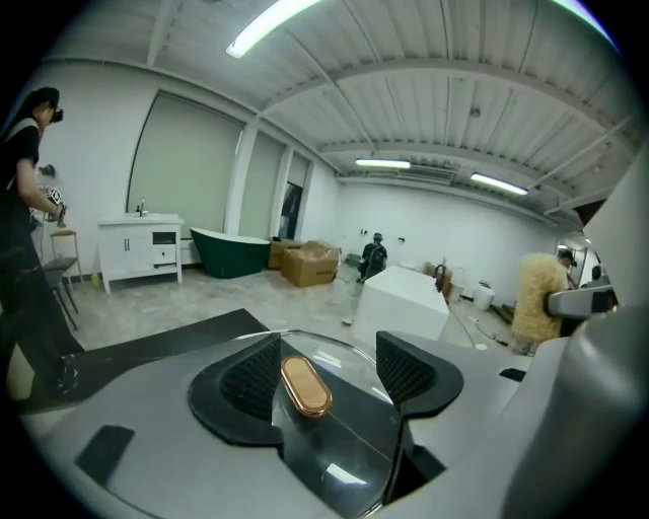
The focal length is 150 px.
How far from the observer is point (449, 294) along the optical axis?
2980 mm

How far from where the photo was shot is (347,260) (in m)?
4.573

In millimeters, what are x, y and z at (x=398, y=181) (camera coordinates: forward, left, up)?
(3596, -1788, 1993)

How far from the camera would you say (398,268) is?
7.805 feet

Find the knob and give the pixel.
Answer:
(306, 385)

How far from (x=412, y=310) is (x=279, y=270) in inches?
90.75

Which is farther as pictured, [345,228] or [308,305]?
[345,228]

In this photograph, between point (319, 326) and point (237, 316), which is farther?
point (319, 326)

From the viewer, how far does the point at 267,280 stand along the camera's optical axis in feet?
7.451

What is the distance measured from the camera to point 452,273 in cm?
309.6

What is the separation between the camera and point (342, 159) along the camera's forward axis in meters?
3.714

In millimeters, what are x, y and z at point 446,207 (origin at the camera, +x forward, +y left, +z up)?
(3328, -3036, 1319)

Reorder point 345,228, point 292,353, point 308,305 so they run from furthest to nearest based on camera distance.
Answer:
point 345,228 > point 308,305 > point 292,353

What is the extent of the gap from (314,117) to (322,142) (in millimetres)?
937

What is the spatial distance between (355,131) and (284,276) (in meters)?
3.052

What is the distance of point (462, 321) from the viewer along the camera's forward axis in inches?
77.89

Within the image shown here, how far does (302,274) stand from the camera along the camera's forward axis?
2.237m

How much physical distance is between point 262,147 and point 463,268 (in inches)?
212.24
